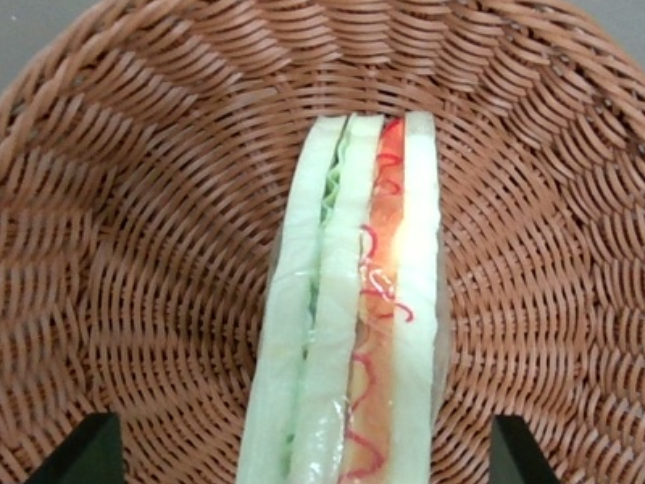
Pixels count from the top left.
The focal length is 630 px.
the sandwich @ (350, 344) depth along approach from fingertips: 0.010 meters.
the reddish-brown wicker basket @ (79, 199) forward separation from fingertips along the tool axis: 0.091 meters.
the reddish-brown wicker basket @ (79, 199) left/right of gripper: Left.
